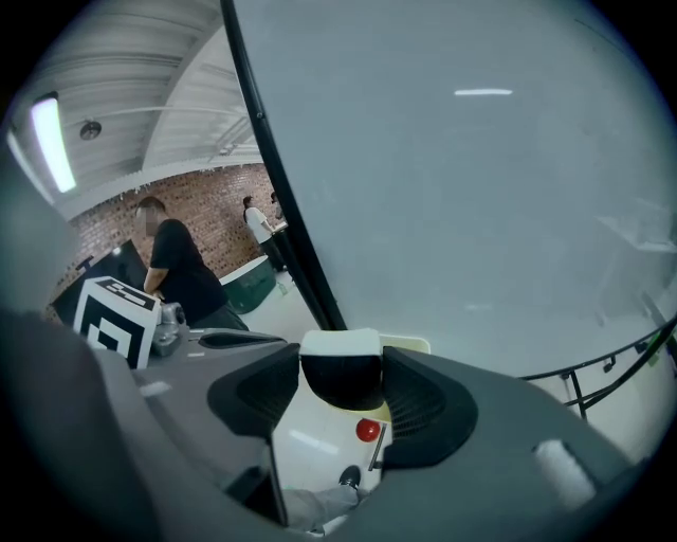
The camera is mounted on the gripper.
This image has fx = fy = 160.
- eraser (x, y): column 342, row 360
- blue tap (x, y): not found
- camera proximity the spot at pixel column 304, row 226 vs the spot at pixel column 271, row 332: the spot at pixel column 304, row 226
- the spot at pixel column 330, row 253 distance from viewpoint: 16.7 cm
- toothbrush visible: nope
